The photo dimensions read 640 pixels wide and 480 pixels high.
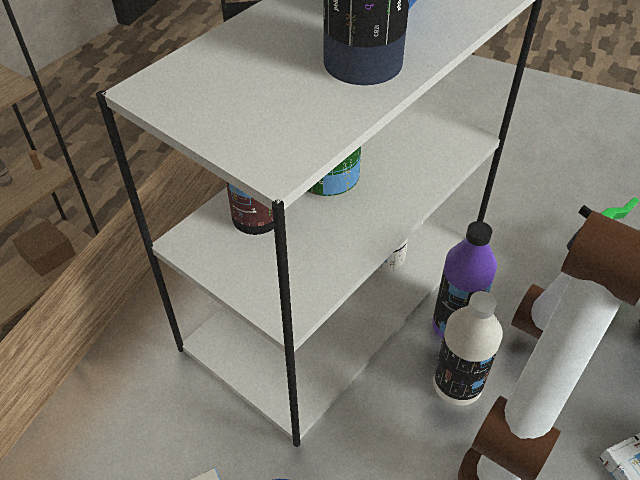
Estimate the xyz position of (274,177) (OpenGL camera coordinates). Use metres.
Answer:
(-0.037, 0.050, -0.525)

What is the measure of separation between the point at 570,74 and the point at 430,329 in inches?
84.44

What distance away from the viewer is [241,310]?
0.70m

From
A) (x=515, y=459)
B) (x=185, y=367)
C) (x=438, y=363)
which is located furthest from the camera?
(x=185, y=367)

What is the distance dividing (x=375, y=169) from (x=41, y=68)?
239.3 centimetres

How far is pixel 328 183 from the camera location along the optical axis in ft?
2.59

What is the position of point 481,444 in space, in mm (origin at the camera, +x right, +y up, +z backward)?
(171, -217, -695)

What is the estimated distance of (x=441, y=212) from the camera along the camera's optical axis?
3.625 feet

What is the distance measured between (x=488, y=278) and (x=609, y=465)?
271 mm

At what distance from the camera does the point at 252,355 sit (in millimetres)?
912

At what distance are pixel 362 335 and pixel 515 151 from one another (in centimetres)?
50.3

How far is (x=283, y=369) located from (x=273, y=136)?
0.43m

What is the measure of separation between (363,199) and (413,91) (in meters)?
0.23

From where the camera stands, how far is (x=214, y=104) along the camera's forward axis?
0.59 metres

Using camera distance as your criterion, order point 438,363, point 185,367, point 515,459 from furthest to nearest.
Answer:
point 185,367 → point 438,363 → point 515,459

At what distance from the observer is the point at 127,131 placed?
2.50 m

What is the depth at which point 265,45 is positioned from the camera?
0.65 metres

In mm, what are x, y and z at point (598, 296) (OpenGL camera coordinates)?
(256, -52, -603)

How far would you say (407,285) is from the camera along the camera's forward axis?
99.0 cm

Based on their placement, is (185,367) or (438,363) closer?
(438,363)

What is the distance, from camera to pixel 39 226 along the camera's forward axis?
6.772 feet

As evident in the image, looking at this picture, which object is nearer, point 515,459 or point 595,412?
point 515,459
